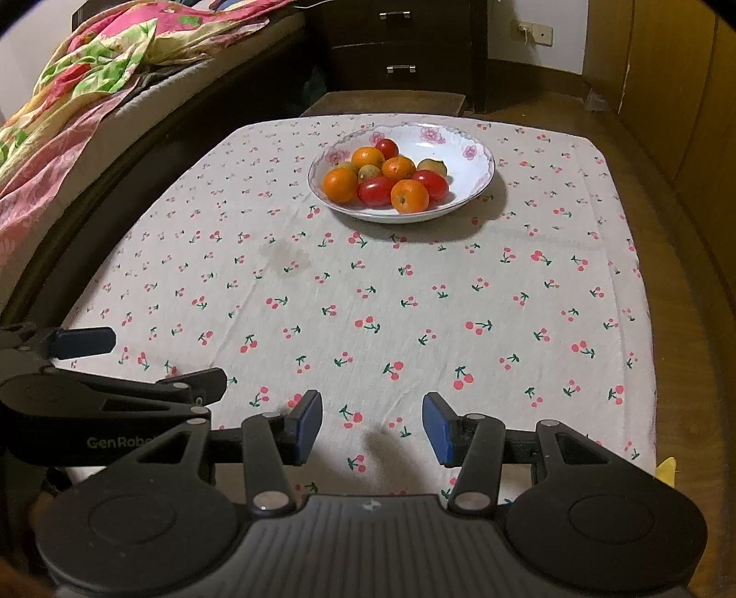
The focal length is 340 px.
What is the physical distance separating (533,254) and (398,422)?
0.180m

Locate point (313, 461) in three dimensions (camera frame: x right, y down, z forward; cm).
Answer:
(-3.5, 8.9, 20.2)

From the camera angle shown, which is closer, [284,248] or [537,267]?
[537,267]

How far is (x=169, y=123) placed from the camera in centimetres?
44.8

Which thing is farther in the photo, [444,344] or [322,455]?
[444,344]

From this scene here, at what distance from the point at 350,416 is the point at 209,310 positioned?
163 millimetres

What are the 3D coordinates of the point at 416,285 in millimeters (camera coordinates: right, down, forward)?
(37, -27, 266)

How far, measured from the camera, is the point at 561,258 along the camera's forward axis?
25.9 centimetres

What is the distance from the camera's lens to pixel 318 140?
0.432 m

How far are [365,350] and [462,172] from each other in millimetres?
217

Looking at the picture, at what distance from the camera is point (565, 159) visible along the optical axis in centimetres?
33.7

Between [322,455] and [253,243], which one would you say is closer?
[322,455]

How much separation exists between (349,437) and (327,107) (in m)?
0.564

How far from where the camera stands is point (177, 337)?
27.0cm

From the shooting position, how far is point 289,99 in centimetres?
81.5

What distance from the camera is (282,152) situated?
42.9 centimetres

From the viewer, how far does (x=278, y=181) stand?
1.258 feet

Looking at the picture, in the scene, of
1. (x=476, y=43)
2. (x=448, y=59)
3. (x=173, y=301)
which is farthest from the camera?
(x=448, y=59)

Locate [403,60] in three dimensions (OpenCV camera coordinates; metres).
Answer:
(0.106, -0.829, 0.863)

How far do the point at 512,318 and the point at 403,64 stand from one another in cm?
103.6

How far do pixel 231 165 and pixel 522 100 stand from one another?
3.824ft

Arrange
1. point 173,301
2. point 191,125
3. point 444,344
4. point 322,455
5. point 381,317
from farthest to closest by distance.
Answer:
point 191,125 → point 173,301 → point 381,317 → point 444,344 → point 322,455

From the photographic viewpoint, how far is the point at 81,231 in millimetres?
325
